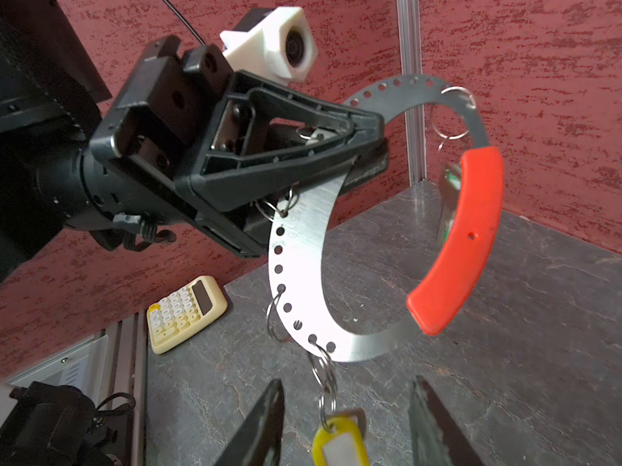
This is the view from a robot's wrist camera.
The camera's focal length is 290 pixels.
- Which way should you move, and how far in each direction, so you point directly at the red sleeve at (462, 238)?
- 0.047 metres to the right; 0.035 metres up
